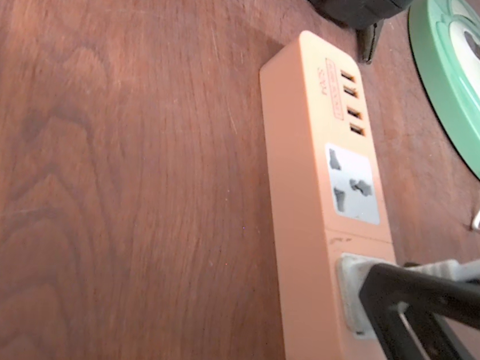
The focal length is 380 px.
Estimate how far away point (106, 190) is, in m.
0.137
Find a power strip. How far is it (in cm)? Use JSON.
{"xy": [329, 213], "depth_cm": 16.3}
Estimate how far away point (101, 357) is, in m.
0.121
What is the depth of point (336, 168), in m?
0.175
